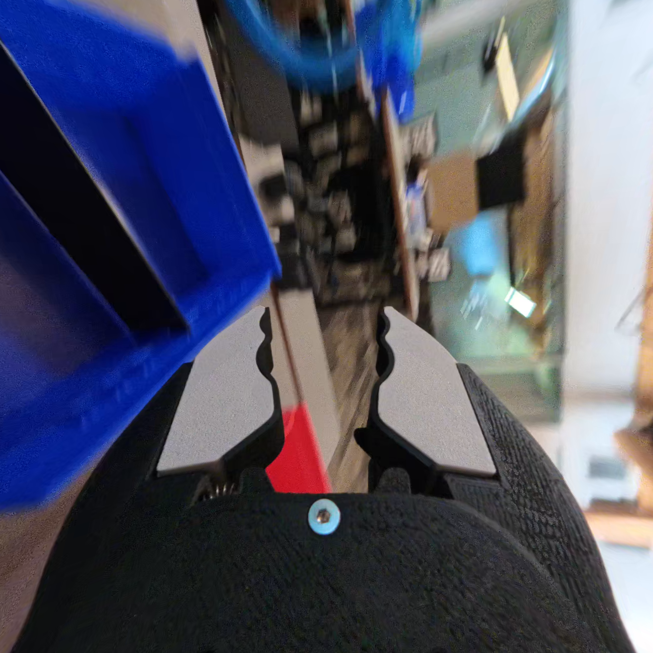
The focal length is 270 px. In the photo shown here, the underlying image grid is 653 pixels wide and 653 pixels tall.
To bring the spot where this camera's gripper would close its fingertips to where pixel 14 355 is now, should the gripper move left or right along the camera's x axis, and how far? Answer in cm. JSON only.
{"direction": "left", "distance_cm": 21.8}

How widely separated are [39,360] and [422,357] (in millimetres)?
269

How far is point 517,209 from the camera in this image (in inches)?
126.67

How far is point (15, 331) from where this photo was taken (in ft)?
0.63

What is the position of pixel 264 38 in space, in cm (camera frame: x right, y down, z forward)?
(-3.2, -14.9, 14.2)

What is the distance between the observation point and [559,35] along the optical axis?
270.9cm

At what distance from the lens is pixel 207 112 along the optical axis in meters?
0.28

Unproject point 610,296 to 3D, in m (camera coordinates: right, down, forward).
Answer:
(3.194, -0.335, 3.083)

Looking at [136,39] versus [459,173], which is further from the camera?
[459,173]

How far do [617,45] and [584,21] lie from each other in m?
0.37

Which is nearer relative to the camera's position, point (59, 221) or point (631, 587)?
point (59, 221)

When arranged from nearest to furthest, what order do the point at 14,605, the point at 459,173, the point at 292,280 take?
the point at 14,605 → the point at 292,280 → the point at 459,173

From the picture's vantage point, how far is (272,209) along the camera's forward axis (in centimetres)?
53.9

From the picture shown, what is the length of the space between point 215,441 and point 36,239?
10.12 inches

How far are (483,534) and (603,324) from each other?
175.95 inches

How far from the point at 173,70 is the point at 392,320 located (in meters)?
0.32

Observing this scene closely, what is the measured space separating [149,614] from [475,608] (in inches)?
1.86

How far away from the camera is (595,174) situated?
9.254 ft

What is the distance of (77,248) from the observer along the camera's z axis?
0.21m

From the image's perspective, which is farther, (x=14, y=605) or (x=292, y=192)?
(x=292, y=192)

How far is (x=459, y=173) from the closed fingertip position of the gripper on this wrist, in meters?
1.61

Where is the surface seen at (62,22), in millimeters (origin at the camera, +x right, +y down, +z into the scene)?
(-160, -184, 166)

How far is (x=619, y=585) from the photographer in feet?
10.25

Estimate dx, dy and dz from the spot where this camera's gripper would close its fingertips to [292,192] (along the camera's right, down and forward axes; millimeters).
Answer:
(-63, -243, 368)

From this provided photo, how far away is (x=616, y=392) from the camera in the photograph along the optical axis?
10.945 ft

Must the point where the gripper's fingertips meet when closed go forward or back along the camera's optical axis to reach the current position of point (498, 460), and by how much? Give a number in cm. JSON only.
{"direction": "back", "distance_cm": 8.2}

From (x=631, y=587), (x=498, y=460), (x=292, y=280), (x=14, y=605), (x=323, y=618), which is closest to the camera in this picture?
(x=323, y=618)
